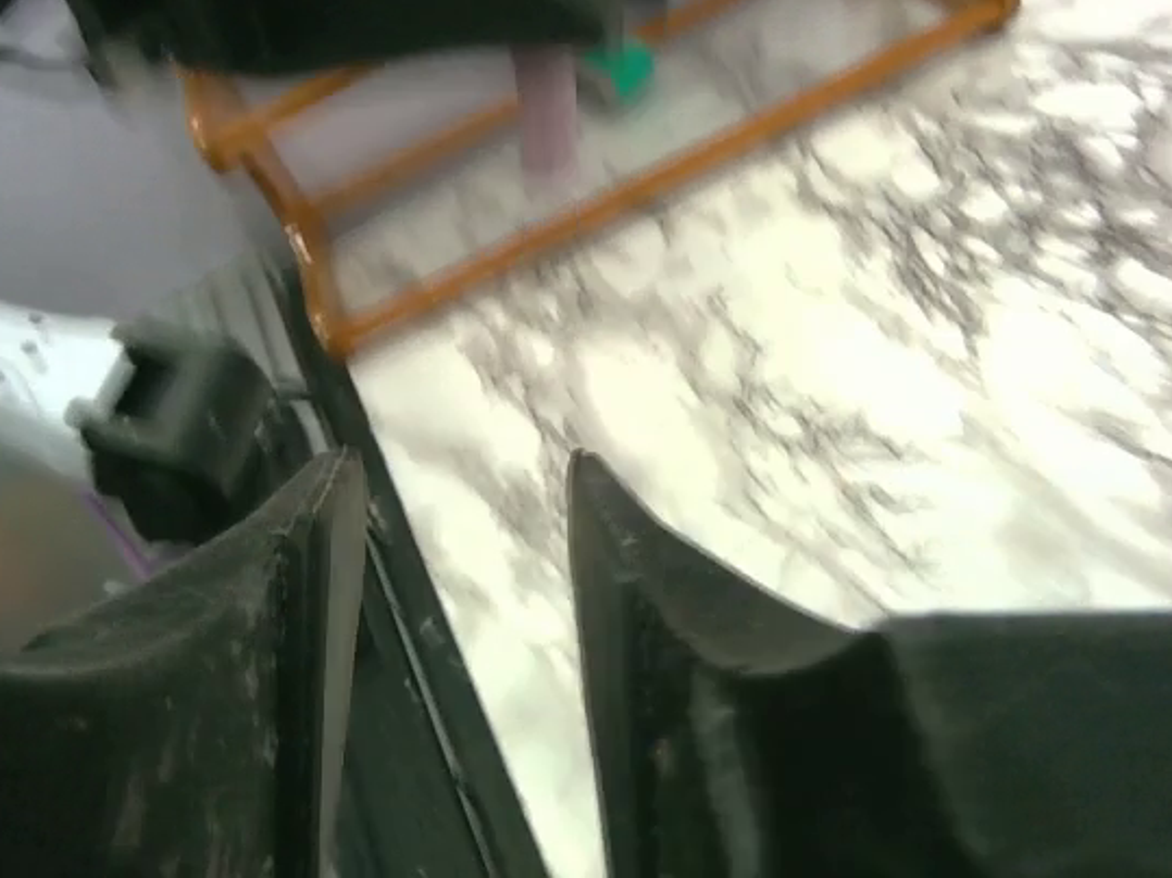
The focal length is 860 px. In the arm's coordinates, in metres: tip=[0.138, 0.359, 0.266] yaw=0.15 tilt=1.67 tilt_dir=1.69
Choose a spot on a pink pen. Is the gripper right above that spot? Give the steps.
Pink pen: pixel (540, 105)
Where the gripper would land: (732, 872)
Error right in the image ≈ 0.029 m (as if seen from straight overhead; perspective puts the point's pixel left of the landing spot)
Error up in the image ≈ 0.052 m
Image right, in the arm's axes = (cos(yaw), sin(yaw)) = (cos(0.15), sin(0.15)) = (0.989, 0.149)
Image up, in the arm's axes = (-sin(yaw), cos(yaw)) = (-0.149, 0.989)
Move = error right * image right + error up * image up = 0.029 * (0.989, 0.149) + 0.052 * (-0.149, 0.989) = (0.021, 0.056) m
Target = tip + move = (0.138, 0.359) + (0.021, 0.056) = (0.159, 0.415) m
Length of the move = sqrt(0.021^2 + 0.056^2) = 0.060 m
Lined up (within 0.02 m)? 0.060 >= 0.02, so no
